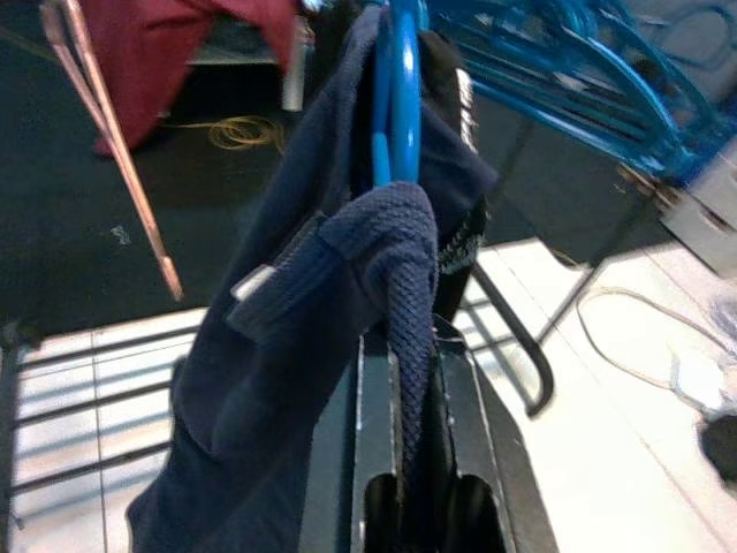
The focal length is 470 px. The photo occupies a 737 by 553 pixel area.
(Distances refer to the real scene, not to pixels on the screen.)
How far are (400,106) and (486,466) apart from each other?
0.092 m

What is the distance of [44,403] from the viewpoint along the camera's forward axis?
0.800 m

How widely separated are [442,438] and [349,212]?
0.156 ft

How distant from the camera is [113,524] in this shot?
71.2cm

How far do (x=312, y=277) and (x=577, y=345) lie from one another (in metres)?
1.137

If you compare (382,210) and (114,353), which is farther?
(114,353)

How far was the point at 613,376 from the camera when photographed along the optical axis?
1084 mm

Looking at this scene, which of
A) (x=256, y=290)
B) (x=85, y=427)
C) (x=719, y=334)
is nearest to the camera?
(x=256, y=290)

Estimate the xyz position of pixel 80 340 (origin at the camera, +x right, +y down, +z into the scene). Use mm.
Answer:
(-564, 125, 900)

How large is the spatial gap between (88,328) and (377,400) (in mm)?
1025

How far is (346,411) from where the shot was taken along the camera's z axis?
0.073m

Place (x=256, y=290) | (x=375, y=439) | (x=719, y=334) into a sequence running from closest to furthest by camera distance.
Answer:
1. (x=375, y=439)
2. (x=256, y=290)
3. (x=719, y=334)

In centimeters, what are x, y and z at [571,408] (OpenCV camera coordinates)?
(42.2, 28.2, 99.1)

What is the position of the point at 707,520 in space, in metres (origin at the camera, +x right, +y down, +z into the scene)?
(0.631, 0.461, 0.881)

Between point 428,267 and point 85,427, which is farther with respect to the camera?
point 85,427

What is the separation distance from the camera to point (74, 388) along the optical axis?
2.728 feet

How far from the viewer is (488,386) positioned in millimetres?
76

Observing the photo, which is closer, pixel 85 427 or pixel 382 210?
pixel 382 210

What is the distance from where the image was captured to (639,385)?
3.552 ft

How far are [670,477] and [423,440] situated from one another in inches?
43.27

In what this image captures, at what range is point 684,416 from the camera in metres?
1.038

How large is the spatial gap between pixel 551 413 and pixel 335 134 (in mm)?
962

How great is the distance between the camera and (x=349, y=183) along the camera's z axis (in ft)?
0.475
